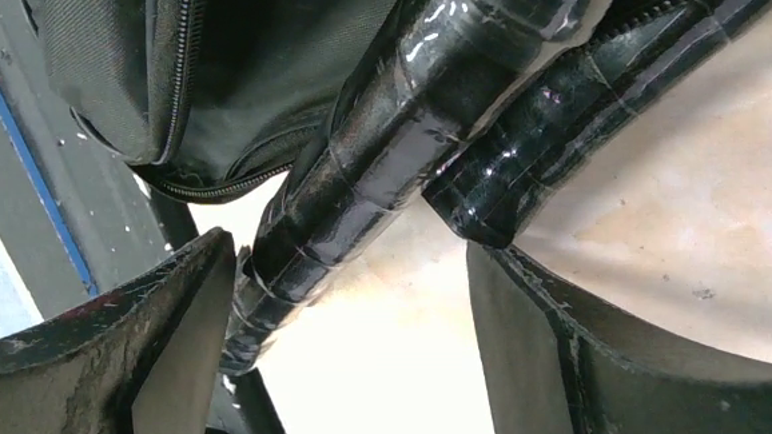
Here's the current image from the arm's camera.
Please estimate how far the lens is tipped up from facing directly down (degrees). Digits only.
40
